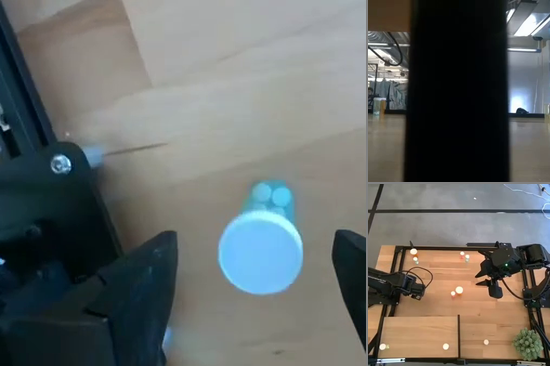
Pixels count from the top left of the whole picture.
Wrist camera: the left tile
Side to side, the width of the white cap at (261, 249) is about 1.0 in.
